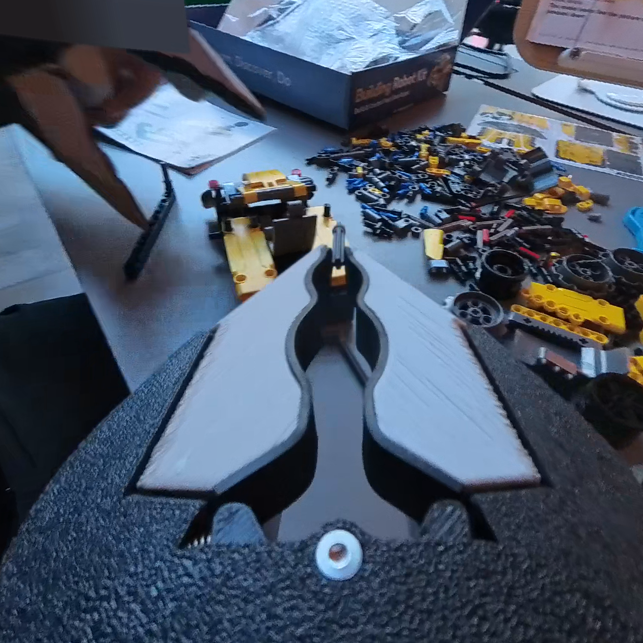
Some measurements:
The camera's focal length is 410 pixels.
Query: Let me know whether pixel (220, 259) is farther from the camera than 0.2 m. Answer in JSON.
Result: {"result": true}
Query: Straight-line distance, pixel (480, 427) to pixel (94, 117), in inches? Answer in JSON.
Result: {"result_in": 12.6}
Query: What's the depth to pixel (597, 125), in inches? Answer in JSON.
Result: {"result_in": 18.9}
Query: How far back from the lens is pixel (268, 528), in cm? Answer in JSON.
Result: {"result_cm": 17.2}
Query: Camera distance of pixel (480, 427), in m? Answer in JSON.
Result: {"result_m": 0.073}
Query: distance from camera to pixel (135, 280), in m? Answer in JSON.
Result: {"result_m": 0.270}
